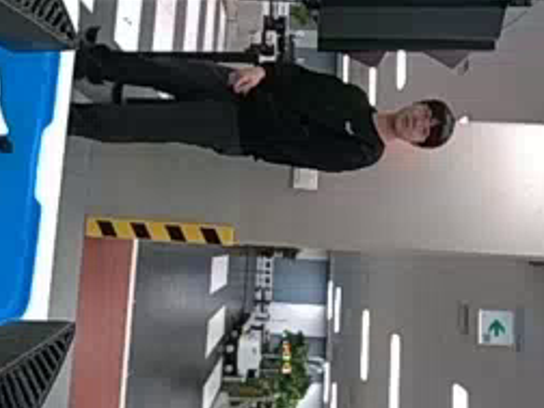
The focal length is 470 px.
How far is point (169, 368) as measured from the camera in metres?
4.601

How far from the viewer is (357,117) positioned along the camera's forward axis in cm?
187.5

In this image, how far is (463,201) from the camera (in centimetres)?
238.1

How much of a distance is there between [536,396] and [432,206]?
159.4 centimetres

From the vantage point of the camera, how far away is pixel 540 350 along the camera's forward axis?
118.21 inches

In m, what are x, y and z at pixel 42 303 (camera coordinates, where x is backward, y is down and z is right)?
(-0.626, 0.136, -0.314)

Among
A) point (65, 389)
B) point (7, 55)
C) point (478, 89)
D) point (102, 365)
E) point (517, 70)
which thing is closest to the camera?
point (7, 55)

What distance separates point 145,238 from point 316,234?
89.4 cm

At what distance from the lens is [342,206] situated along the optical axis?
2401 mm

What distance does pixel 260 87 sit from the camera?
185.4 cm

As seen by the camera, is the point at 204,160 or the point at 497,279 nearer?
the point at 204,160

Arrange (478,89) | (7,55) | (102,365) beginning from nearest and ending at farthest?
(7,55)
(102,365)
(478,89)

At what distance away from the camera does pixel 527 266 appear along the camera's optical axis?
319.3cm

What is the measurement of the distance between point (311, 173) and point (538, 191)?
3.680ft

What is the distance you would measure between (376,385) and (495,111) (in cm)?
505.0

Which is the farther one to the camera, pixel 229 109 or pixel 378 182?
pixel 378 182

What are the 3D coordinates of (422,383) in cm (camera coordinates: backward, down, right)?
(-538.1, 200.6, 167.1)

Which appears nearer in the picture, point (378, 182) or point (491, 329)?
point (378, 182)

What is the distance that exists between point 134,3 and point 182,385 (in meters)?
4.023

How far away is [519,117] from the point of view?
3372 millimetres

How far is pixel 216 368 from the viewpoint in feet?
26.106

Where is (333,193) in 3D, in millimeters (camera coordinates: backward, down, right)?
(-2409, -57, 310)

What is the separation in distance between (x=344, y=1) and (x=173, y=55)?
851 mm
